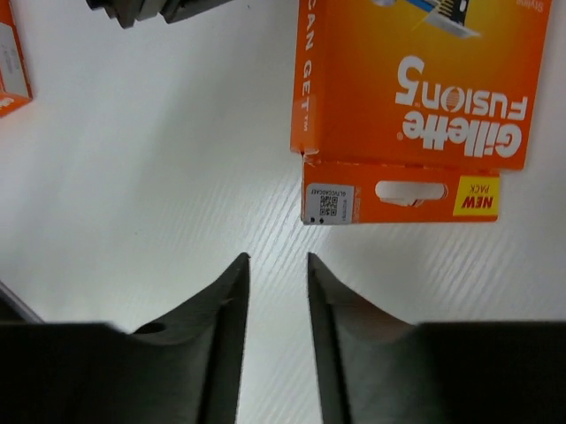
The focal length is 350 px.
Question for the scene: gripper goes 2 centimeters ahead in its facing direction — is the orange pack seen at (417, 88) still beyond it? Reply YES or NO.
YES
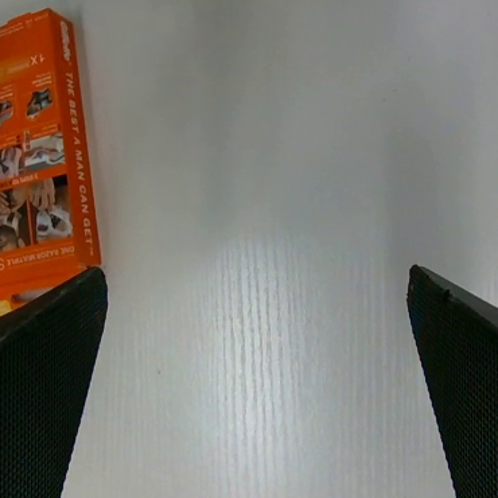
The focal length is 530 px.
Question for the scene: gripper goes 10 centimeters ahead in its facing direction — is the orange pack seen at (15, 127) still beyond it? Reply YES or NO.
YES
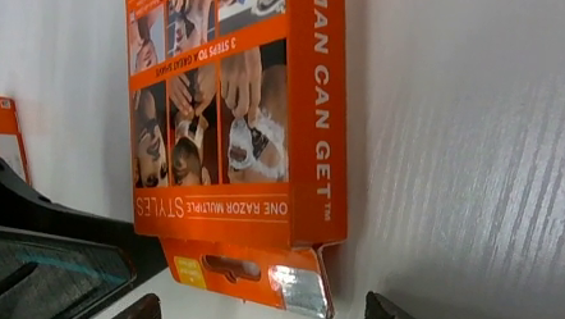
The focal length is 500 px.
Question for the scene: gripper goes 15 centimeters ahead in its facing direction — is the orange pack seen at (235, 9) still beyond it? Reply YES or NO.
NO
